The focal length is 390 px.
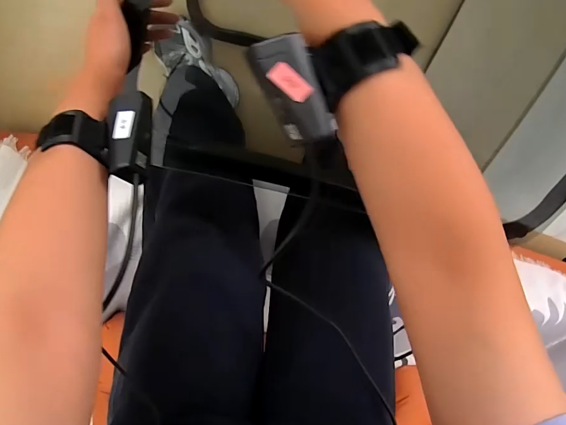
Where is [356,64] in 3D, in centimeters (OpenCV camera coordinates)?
(4.4, -8.8, 21.5)

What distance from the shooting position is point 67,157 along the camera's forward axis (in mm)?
235

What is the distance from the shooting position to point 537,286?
1078 mm

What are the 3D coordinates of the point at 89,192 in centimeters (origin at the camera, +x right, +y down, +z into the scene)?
(-13.1, -1.7, 24.2)

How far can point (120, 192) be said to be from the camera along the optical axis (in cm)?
69.4

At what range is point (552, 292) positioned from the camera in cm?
107.4

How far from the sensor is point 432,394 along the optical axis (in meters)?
0.196

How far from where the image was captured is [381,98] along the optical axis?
21.7 centimetres

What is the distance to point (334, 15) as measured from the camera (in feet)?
0.699

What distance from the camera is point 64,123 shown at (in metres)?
0.251

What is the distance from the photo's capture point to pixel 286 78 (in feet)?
0.716
